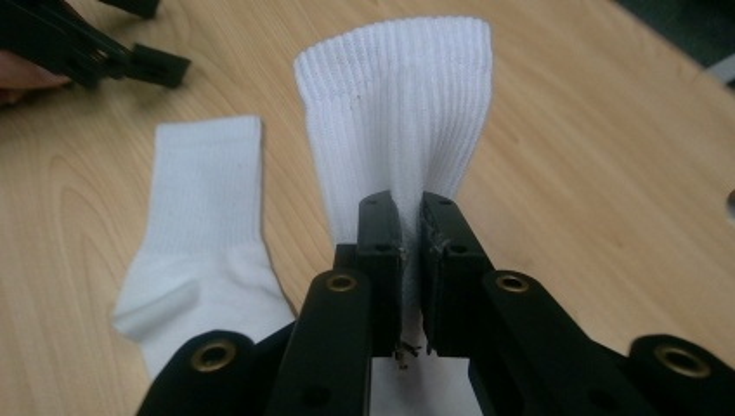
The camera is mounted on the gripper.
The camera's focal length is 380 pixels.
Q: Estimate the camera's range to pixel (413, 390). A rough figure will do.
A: 21 cm
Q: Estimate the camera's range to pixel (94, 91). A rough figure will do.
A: 28 cm
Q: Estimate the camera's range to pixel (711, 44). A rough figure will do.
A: 36 cm
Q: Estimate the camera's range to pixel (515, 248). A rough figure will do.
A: 24 cm
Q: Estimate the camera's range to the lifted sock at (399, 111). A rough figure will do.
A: 11 cm
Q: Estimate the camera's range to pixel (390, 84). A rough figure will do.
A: 11 cm
